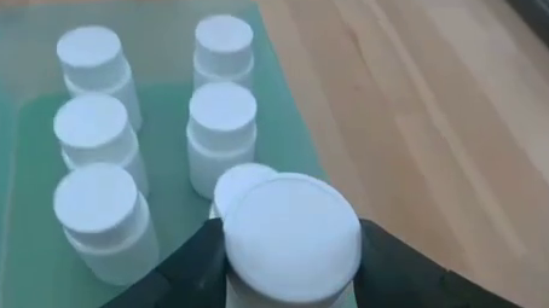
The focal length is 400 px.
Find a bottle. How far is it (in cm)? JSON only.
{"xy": [90, 52], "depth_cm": 21.9}
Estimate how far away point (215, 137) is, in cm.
20.4
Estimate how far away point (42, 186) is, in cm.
25.0
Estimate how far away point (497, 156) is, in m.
0.30
